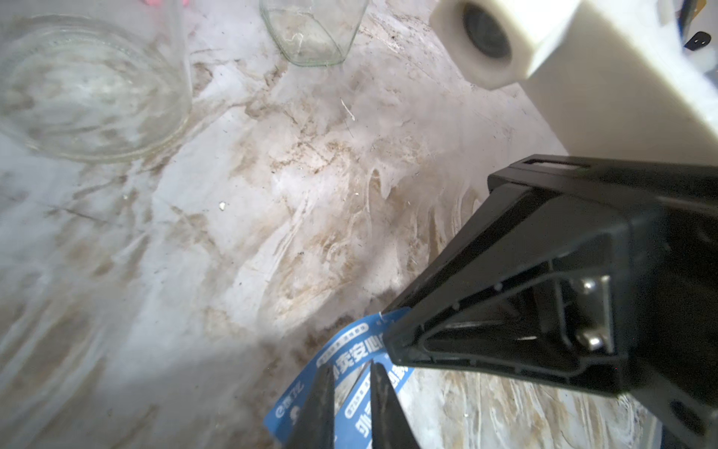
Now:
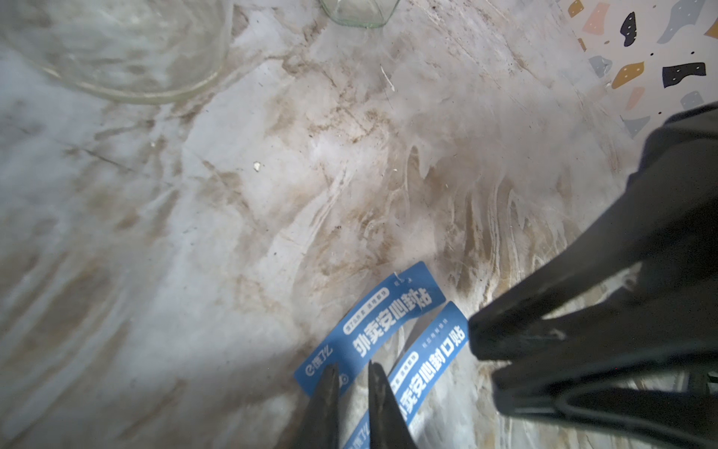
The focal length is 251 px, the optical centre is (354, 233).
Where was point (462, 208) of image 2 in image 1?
[425, 222]
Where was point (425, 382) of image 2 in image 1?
hidden
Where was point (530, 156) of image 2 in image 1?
[494, 165]
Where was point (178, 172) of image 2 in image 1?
[149, 219]
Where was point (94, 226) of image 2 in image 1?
[74, 275]
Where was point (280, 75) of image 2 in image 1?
[243, 120]
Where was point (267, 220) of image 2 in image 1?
[233, 253]
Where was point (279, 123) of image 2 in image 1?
[242, 164]
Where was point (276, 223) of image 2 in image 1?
[241, 256]
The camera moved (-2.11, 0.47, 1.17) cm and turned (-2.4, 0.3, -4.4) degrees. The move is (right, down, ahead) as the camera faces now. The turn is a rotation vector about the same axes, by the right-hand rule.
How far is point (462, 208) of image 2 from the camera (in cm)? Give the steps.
Same point in image 1: (425, 222)
Lens distortion: small
Without the rotation = (425, 222) rotated by (2.4, -0.3, 4.4) degrees = (425, 217)
Parallax in x = 425 - 462 = -37 px
Pixels from centre = 425 - 354 = 71 px
Depth = (focal length · move right - pixels from centre · move ahead) / parallax = (251 · (-2.11) - 71 · 1.17) / (-37) = (-529.61 - 83.07) / (-37) = -612.68 / (-37) = 16.6 cm
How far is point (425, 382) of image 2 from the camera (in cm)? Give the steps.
Same point in image 1: hidden, so can't triangulate
Depth ≈ 11.3 cm
